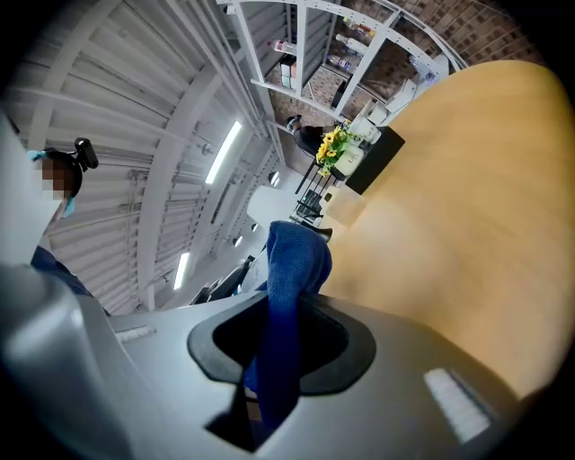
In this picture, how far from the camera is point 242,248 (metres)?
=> 4.619 metres.
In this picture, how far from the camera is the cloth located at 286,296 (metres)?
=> 0.088 metres.
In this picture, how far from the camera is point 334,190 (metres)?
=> 0.540 metres.
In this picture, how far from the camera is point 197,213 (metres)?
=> 3.180 metres.
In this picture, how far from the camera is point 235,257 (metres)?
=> 4.562 metres.
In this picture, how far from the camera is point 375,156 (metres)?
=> 0.375 metres.
